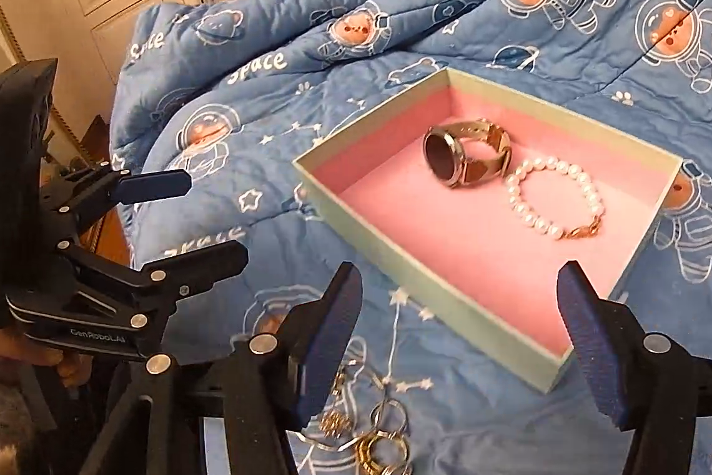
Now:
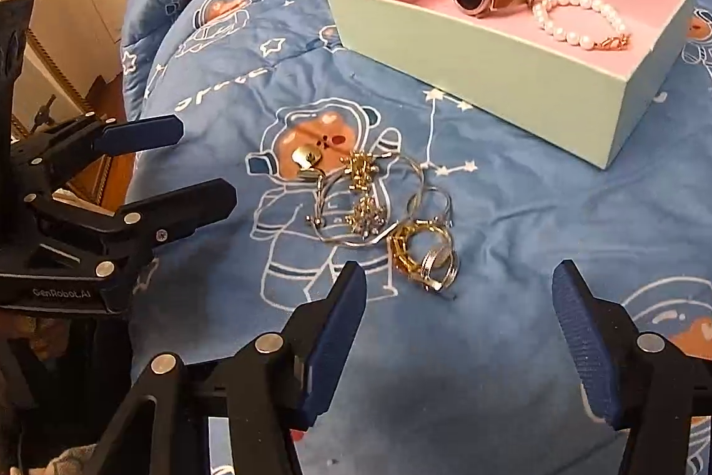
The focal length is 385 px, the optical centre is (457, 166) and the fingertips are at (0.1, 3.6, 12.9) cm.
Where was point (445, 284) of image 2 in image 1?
out of view
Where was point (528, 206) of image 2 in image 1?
[471, 431]
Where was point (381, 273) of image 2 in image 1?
[350, 470]
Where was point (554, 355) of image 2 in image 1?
out of view
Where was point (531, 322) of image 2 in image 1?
out of view
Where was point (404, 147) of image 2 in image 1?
[368, 358]
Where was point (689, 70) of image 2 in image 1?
[658, 259]
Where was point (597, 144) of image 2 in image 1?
[542, 371]
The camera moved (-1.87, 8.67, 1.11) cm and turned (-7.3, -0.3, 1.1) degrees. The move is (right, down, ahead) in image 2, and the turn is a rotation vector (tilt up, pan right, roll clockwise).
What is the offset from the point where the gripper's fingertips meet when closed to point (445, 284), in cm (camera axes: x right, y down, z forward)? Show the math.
In image 1: out of view, so can't triangulate
Estimated depth ~ 13.7 cm
Right of the camera = (x - centre x) * depth / focal length = (445 - 457) * 13.7 / 385 = -0.4 cm
Down from the camera = (y - centre y) * depth / focal length = (284 - 166) * 13.7 / 385 = 4.2 cm
Offset = (right, down, depth) - fingertips = (-0.4, 4.2, 13.7) - (0.1, 3.6, 12.9) = (-0.5, 0.6, 0.8) cm
Between the fingers? maybe
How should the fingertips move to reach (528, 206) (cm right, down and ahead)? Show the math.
In image 1: (471, 431)
Lens distortion: too large to triangulate
Estimated depth ~ 15.6 cm
Right of the camera = (x - centre x) * depth / focal length = (528 - 457) * 15.6 / 385 = 2.9 cm
Down from the camera = (y - centre y) * depth / focal length = (206 - 166) * 15.6 / 385 = 1.6 cm
Offset = (right, down, depth) - fingertips = (2.9, 1.6, 15.6) - (0.1, 3.6, 12.9) = (2.8, -2.0, 2.7) cm
Between the fingers? no
